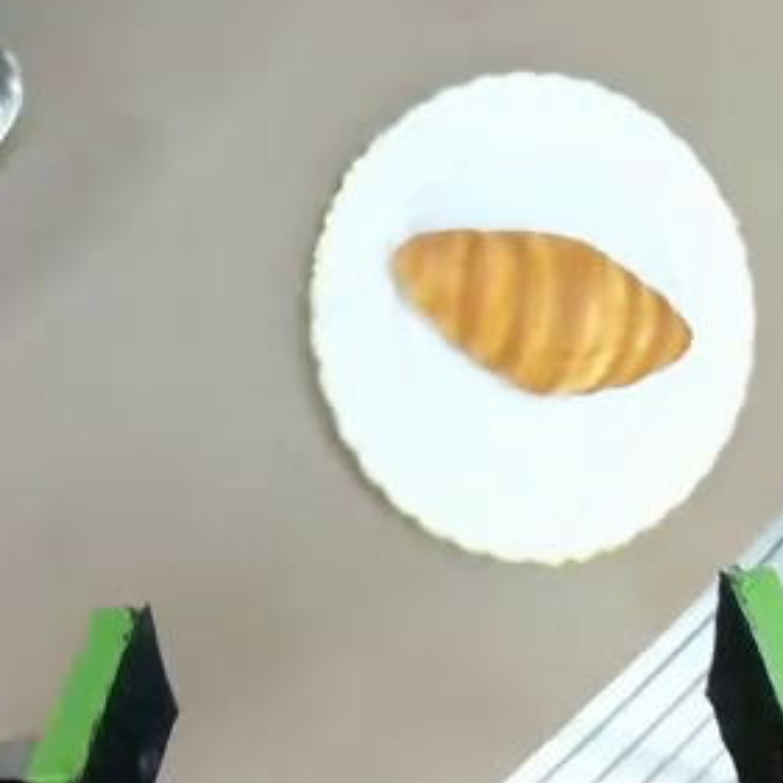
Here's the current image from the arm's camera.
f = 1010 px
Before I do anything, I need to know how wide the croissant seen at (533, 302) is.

66 millimetres

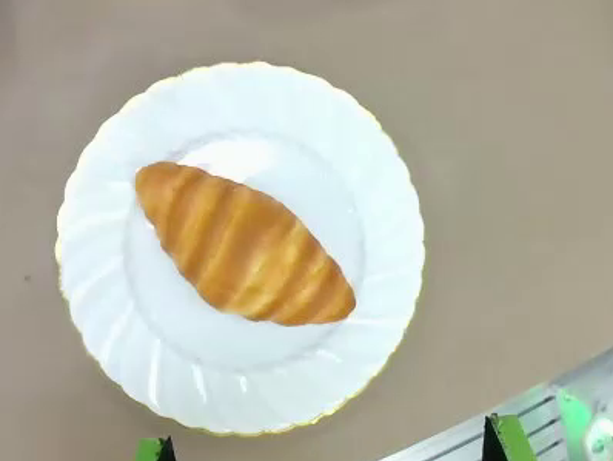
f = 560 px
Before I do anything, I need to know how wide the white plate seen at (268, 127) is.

232 millimetres

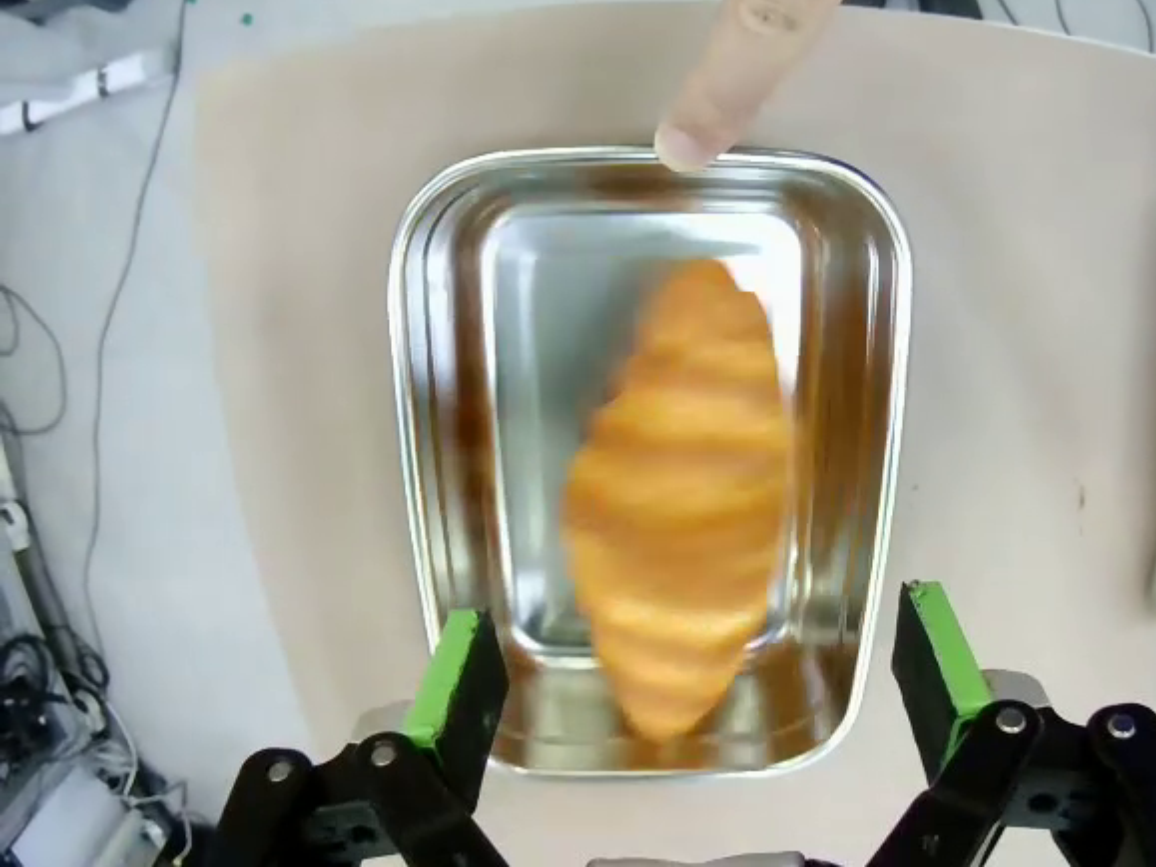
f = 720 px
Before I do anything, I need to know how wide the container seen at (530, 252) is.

128 millimetres

